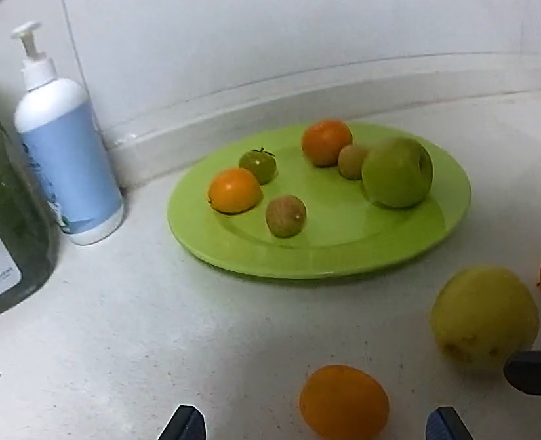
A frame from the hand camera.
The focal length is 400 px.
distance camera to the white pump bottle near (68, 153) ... 27 cm
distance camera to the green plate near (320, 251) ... 24 cm
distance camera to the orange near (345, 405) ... 14 cm
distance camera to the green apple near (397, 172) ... 25 cm
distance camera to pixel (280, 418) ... 16 cm
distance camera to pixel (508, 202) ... 28 cm
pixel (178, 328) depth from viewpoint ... 22 cm
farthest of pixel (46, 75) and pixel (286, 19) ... pixel (286, 19)
